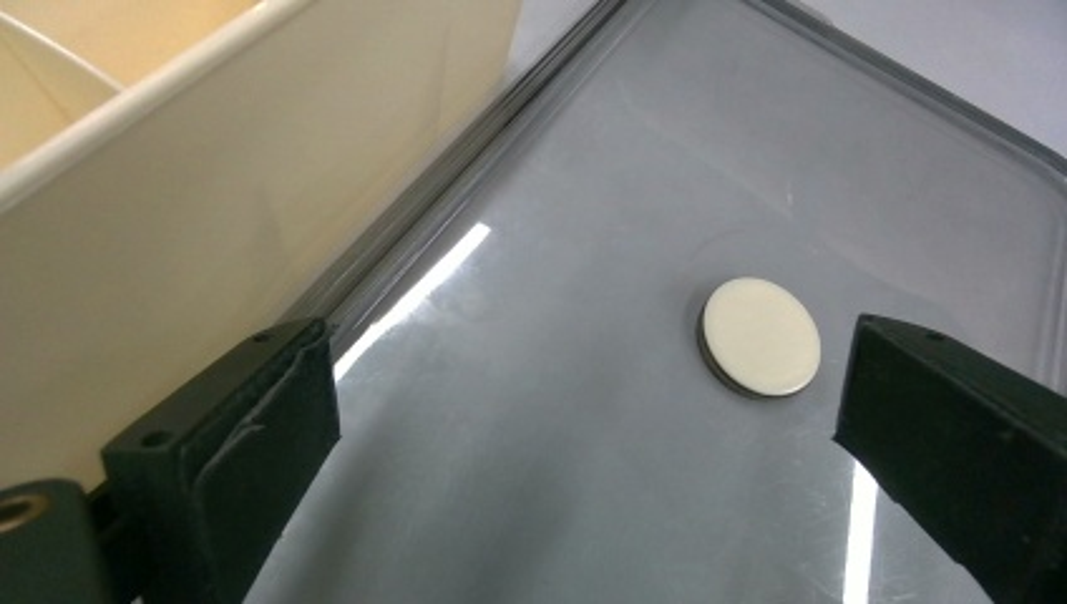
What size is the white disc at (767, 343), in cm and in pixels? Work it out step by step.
True size ≈ 3.4 cm
Endpoints: (715, 291), (806, 382)
Size in the image = √((806 − 715)² + (382 − 291)²) = 129 px
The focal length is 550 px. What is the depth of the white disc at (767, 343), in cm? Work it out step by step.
Depth = focal length × true size ÷ size in the image = 550 × 3.4 ÷ 129 = 14.5 cm
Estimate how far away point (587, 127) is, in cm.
17.9
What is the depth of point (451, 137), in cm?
16.4
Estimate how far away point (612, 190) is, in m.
0.170
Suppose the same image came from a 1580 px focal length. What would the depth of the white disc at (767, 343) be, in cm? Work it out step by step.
Depth = focal length × true size ÷ size in the image = 1580 × 3.4 ÷ 129 = 41.6 cm
